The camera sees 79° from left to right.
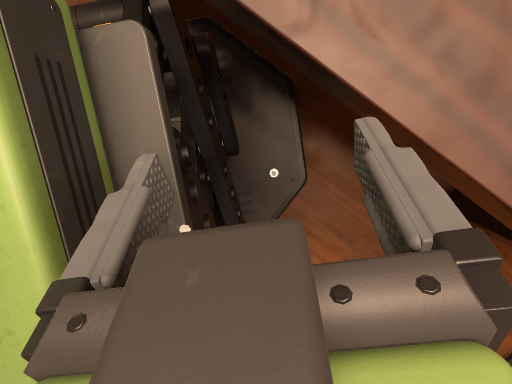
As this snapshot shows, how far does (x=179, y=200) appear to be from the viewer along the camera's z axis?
22.7 cm

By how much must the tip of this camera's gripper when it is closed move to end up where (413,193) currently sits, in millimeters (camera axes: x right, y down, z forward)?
(49, 16, -59)

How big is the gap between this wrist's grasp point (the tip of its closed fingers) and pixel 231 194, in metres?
0.339

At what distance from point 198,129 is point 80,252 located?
316 mm

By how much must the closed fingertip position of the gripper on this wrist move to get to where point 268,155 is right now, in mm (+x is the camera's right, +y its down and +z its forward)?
(26, -63, 520)

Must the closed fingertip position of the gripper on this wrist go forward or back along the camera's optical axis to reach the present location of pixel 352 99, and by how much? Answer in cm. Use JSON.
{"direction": "forward", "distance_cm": 2.6}

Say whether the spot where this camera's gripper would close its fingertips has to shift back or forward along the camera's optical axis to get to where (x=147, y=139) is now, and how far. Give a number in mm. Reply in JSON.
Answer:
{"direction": "forward", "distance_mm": 63}

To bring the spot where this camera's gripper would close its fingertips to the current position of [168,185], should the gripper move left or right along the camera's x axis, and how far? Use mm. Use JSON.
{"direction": "left", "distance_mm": 46}

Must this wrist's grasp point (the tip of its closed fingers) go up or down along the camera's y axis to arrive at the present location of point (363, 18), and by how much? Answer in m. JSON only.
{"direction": "up", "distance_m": 0.071}

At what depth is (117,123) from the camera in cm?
22.0

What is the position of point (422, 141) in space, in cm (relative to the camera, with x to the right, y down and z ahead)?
(8.9, -2.7, 16.7)

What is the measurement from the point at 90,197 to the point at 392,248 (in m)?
0.167

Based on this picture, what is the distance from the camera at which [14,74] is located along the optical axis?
0.148m

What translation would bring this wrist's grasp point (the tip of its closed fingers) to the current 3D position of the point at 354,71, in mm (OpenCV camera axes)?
(50, -46, 5)

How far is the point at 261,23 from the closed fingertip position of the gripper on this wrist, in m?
0.074

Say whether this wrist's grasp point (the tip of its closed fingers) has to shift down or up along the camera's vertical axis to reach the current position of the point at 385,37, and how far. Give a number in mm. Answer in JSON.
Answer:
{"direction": "up", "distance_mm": 62}

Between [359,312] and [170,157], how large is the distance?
0.608 ft

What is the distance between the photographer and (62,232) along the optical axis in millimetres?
162

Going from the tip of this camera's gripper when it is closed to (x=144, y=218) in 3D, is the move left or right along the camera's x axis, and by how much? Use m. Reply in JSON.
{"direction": "left", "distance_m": 0.047}

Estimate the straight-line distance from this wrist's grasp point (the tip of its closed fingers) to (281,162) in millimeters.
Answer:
526
